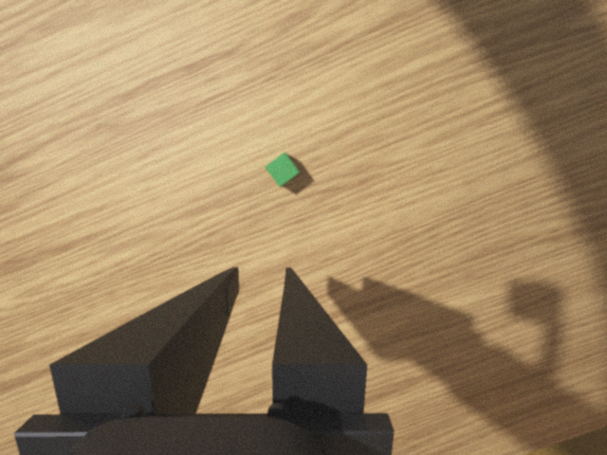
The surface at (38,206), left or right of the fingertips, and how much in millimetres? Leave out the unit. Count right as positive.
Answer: -212
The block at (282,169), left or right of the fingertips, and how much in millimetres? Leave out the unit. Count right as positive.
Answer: 9
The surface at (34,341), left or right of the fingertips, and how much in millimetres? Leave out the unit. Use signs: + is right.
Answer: -244
